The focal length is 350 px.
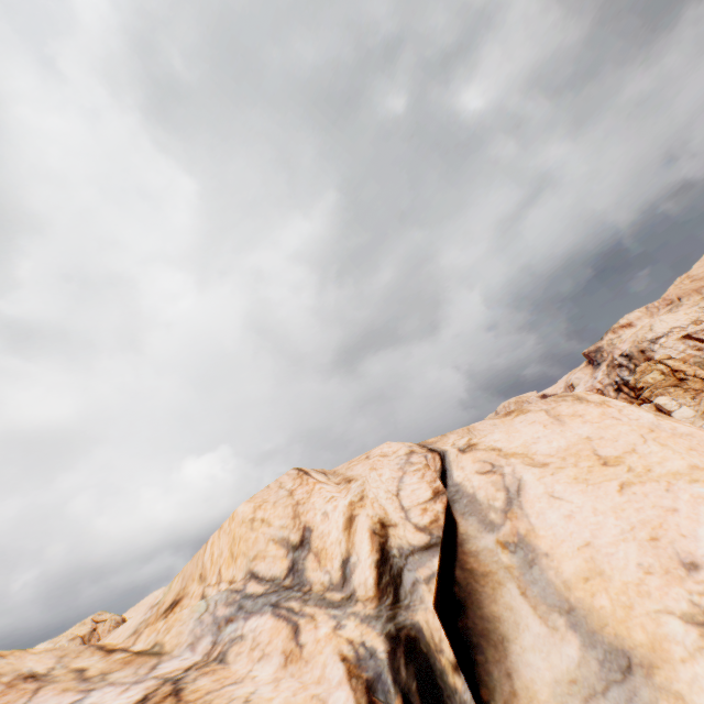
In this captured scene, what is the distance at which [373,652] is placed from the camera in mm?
4703

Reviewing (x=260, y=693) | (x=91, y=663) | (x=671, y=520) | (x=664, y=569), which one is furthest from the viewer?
(x=671, y=520)

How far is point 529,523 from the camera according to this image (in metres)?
7.62

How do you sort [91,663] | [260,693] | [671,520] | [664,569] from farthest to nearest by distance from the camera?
1. [671,520]
2. [664,569]
3. [91,663]
4. [260,693]

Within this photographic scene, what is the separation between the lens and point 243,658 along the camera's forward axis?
194 inches

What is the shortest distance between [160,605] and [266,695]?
5.05 m

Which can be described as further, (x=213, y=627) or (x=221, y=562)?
(x=221, y=562)

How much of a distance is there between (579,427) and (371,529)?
24.1ft

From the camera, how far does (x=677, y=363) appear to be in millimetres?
43906

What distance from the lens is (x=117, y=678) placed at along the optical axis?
14.9ft

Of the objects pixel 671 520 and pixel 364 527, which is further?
pixel 671 520

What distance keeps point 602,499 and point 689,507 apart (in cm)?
147

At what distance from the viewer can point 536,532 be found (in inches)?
291

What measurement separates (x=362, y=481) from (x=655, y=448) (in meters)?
7.30

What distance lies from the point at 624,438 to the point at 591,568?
14.0 ft

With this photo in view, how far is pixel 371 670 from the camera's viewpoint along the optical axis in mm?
4473

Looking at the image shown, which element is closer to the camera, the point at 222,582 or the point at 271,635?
the point at 271,635

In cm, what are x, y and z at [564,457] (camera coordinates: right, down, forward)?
(545, 269, 902)

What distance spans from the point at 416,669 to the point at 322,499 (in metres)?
3.09

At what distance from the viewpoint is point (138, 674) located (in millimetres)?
4625

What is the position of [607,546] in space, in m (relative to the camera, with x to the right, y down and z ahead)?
(4.95, 3.76, 6.81)

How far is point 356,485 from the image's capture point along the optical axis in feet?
25.1

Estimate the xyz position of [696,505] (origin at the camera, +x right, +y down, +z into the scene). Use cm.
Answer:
(698, 311, 712)
